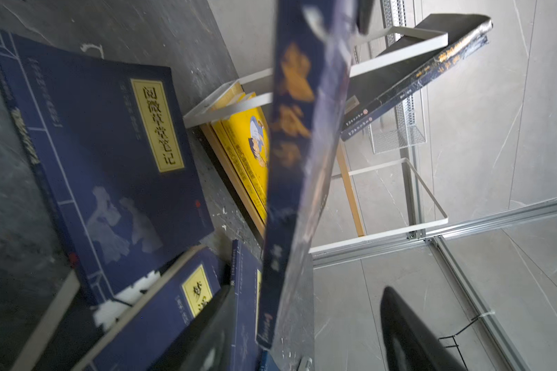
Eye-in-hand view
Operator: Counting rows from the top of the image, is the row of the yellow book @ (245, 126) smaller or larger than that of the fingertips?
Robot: smaller
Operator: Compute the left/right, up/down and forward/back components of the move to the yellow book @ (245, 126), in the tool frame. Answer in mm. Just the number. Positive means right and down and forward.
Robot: [-98, 34, 308]
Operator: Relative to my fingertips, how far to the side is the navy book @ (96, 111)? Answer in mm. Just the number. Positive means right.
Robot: -176
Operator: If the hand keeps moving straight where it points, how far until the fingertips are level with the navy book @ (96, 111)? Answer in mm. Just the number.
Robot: 134
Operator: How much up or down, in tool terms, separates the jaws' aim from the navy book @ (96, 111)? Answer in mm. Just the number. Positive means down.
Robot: -37
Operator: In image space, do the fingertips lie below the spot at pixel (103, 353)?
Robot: no
